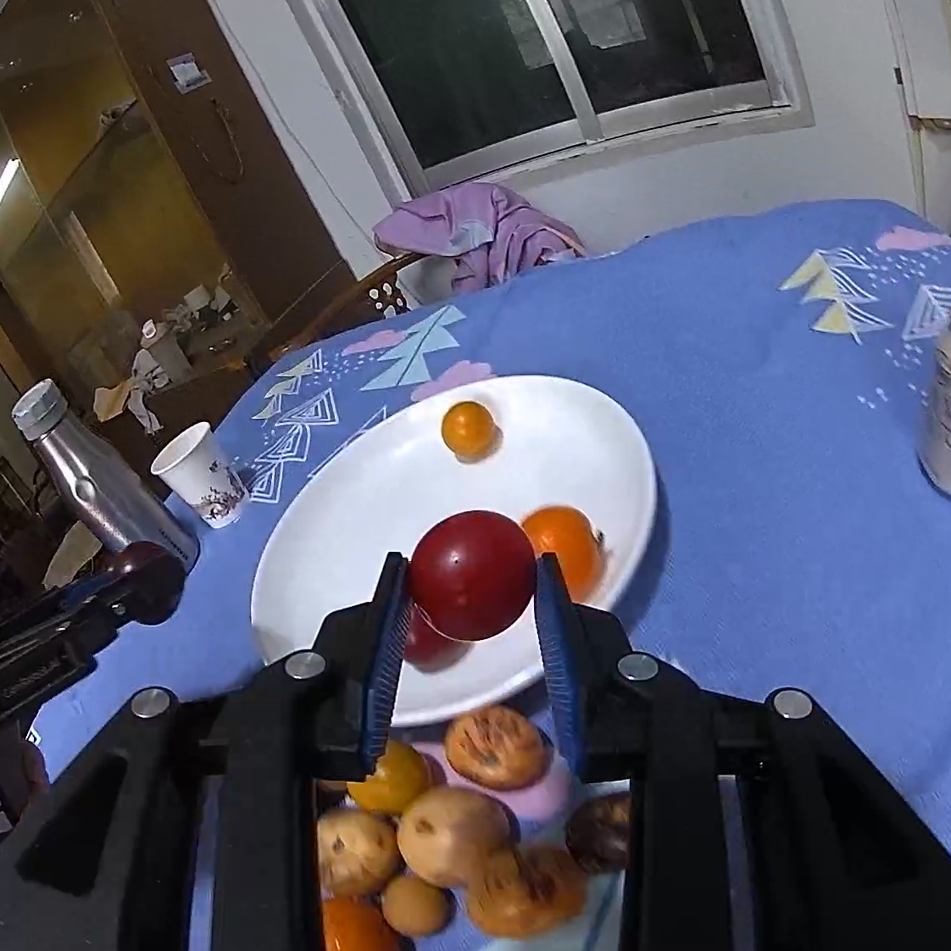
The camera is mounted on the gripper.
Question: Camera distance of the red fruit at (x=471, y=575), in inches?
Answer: 4.5 in.

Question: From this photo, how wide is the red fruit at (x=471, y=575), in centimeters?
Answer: 3.1 cm.

